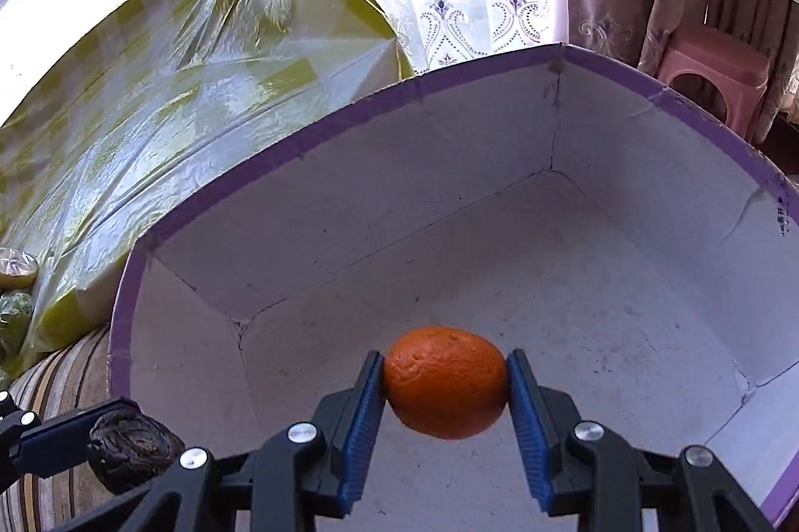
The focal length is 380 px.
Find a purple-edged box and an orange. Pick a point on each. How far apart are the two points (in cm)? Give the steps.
Purple-edged box: pixel (632, 87), depth ~ 18.6 cm
Orange: pixel (445, 381), depth ~ 10.4 cm
Gap in the image plane ~ 17.9 cm
Depth gap = 18.6 - 10.4 = 8.2 cm
Total distance = sqrt(gap in the image plane**2 + depth gap**2) = sqrt(17.9**2 + 8.2**2) = 19.7 cm
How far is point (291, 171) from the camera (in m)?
0.197
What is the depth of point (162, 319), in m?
0.170
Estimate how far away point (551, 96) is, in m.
0.237
